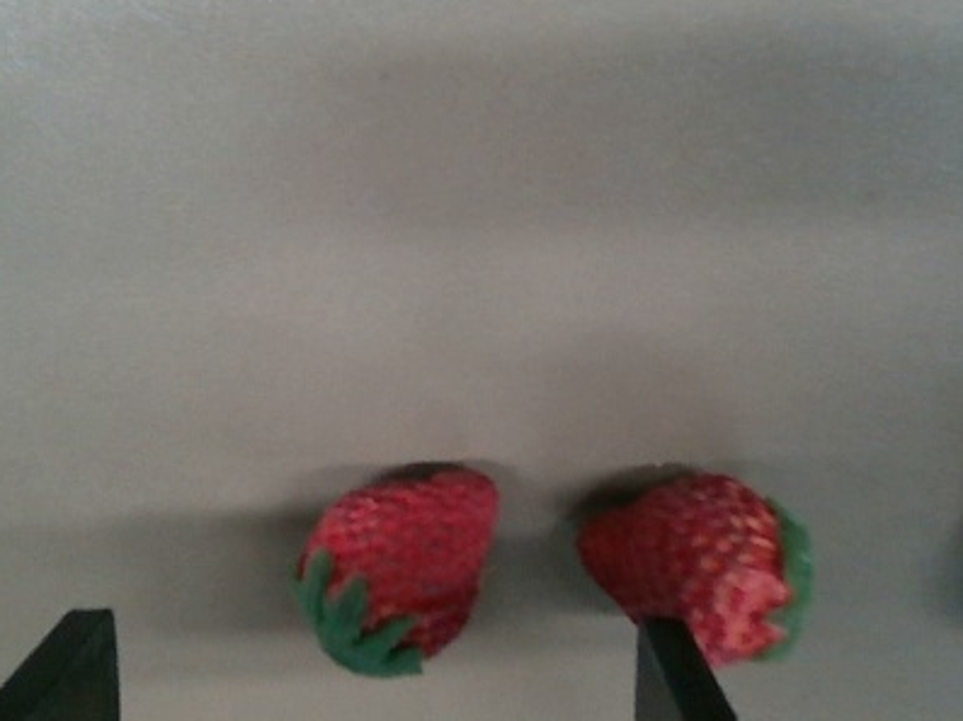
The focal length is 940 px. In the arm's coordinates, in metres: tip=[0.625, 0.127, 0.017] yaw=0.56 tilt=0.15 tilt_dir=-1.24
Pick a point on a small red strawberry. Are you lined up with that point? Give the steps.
Small red strawberry: pixel (697, 549)
Where the gripper would land: (385, 639)
Gap right in the image ≈ 0.053 m
Gap up in the image ≈ 0.017 m
Image right, in the arm's axes = (cos(yaw), sin(yaw)) = (cos(0.56), sin(0.56)) = (0.847, 0.531)
Image up, in the arm's axes = (-sin(yaw), cos(yaw)) = (-0.531, 0.847)
Move = gap right × image right + gap up × image up = 0.053 × (0.847, 0.531) + 0.017 × (-0.531, 0.847) = (0.036, 0.043) m
Goal = tip + move = (0.625, 0.127) + (0.036, 0.043) = (0.661, 0.170) m
Distance to move = √(0.036² + 0.043²) = 0.056 m
Lined up (within 0.02 m)? 0.056 ≥ 0.02, so no
